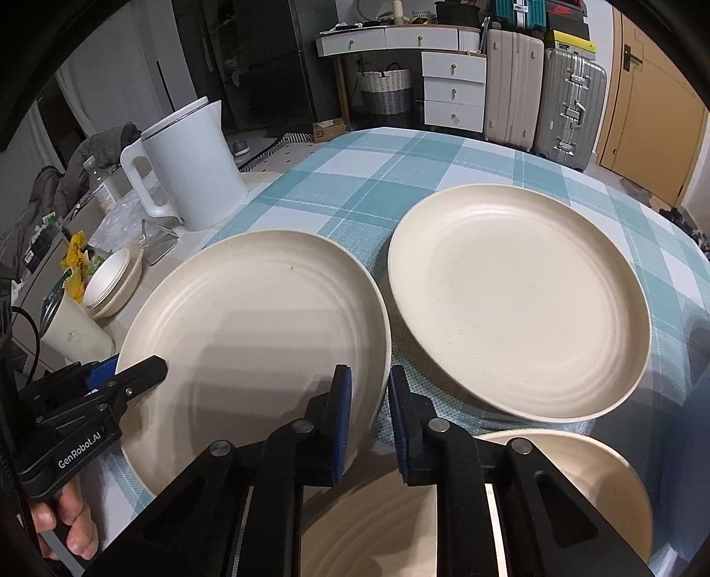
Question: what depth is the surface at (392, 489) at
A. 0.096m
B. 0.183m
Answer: A

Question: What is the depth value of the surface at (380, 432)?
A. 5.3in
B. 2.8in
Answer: A

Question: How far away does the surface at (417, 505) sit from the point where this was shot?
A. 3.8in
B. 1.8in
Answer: A

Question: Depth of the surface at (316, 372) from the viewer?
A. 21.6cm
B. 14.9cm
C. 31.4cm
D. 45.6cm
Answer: B

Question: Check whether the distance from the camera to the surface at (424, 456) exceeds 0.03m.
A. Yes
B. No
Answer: A

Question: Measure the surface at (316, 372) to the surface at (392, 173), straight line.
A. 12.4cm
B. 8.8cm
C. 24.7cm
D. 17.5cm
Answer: C

